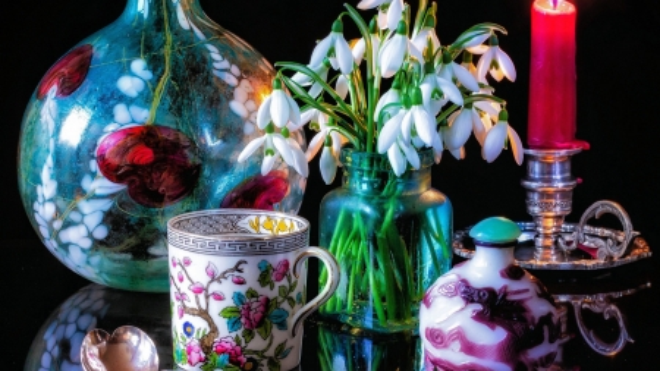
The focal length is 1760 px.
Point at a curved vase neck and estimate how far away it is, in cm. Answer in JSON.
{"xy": [382, 175], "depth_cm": 94.6}
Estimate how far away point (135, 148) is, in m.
0.98
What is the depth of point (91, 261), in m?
1.01
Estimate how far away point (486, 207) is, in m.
1.30
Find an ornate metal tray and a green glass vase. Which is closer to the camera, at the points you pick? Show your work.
Ornate metal tray: at (568, 254), depth ≈ 110.4 cm
Green glass vase: at (385, 242), depth ≈ 94.6 cm
Comparison: 94.6 < 110.4
Answer: green glass vase
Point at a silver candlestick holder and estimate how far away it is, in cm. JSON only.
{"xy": [556, 230], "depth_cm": 110.1}
